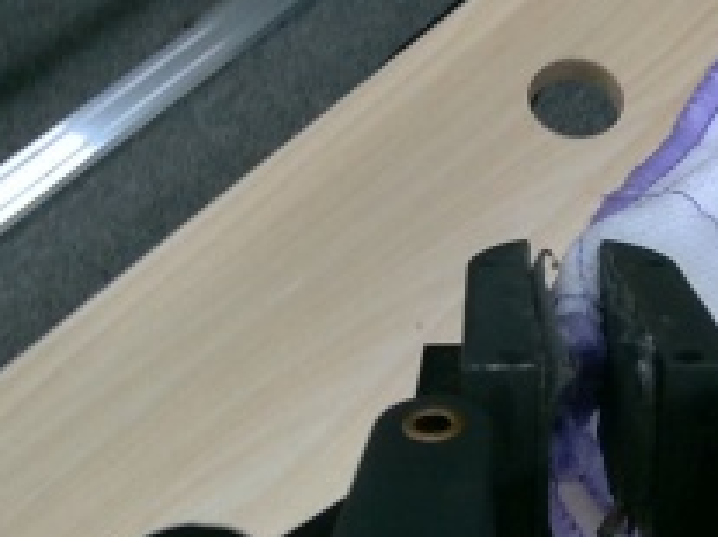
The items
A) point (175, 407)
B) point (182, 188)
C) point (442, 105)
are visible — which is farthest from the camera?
point (182, 188)

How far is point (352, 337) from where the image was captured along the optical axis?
0.34 metres

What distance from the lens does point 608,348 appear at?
8.6 centimetres

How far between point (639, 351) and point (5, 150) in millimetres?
1265

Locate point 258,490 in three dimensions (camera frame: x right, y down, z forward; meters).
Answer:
(-0.039, 0.089, 0.319)

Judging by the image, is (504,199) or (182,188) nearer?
(504,199)

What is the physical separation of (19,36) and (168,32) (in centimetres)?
22.9

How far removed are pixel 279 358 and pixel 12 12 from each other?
118.8 cm

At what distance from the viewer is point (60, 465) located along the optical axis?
33.6 centimetres

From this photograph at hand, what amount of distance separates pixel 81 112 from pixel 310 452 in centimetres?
100.9

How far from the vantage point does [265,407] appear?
1.092 ft

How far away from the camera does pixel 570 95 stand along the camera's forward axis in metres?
0.39

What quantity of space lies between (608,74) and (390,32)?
893 mm

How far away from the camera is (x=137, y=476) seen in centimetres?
32.9

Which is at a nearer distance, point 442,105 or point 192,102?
point 442,105

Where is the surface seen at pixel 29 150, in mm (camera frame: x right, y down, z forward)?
(-463, -171, 1186)

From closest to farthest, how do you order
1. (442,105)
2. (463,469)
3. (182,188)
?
(463,469) → (442,105) → (182,188)

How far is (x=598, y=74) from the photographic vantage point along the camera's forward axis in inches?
15.01

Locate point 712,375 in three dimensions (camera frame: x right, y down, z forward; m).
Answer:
(0.033, 0.010, 0.067)

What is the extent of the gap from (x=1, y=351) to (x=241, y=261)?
2.748ft

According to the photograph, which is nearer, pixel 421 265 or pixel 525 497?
pixel 525 497

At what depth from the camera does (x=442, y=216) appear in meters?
0.36

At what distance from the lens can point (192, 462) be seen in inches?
12.92
